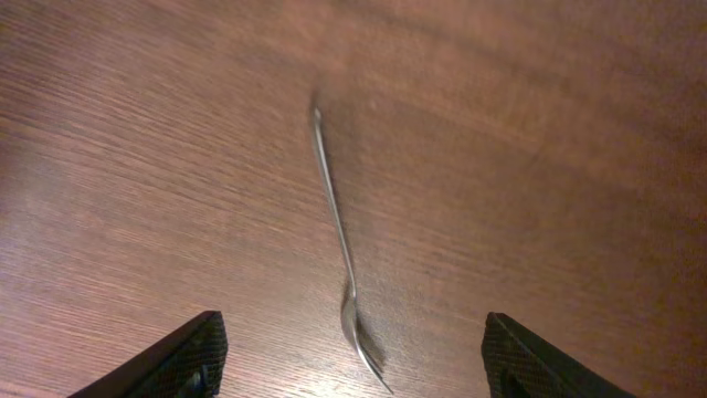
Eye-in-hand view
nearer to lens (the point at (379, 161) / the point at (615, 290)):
The point at (379, 161)
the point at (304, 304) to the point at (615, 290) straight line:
23.7 centimetres
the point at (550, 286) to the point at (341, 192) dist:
17.2 centimetres
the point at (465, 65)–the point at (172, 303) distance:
24.5 centimetres
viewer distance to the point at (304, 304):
23.9 centimetres
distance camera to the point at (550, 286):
26.4 centimetres
